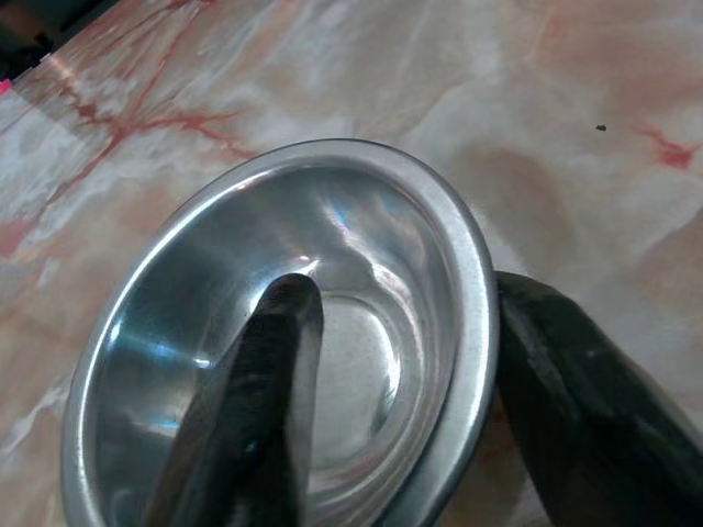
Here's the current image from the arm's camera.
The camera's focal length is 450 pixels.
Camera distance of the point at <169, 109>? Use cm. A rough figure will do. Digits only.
31
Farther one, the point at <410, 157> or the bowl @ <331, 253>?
bowl @ <331, 253>
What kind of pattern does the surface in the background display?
A marbled pattern with reddish veins
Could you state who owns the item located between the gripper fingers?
The owner of that item cannot be determined from the photo.
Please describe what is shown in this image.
A shiny metal bowl is positioned between two dark gripper fingers above a marbled surface in pink, white and grey tones.
